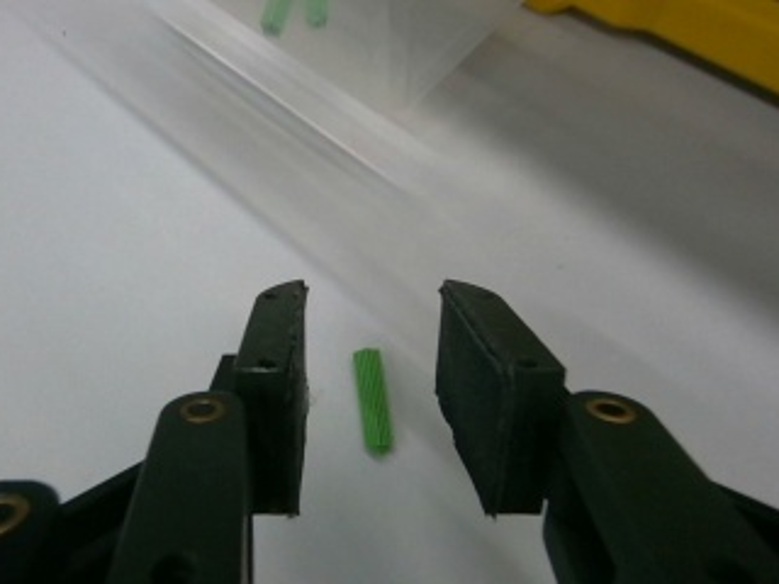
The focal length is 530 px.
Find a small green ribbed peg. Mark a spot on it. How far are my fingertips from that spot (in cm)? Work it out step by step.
Where the fingertips would meet: pixel (369, 322), depth ≈ 11.2 cm
Small green ribbed peg: pixel (373, 400), depth ≈ 13.0 cm
Forward = object depth - fingertip depth = 13.0 - 11.2 = 1.8 cm
Right of the fingertips ≈ 0.2 cm
Down from the fingertips ≈ 2.0 cm
Straight-line distance = √(forward² + right² + down²) = √(1.8² + 0.2² + 2.0²) = 2.7 cm
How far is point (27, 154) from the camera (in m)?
0.176
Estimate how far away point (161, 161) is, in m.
0.170
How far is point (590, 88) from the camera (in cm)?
16.5
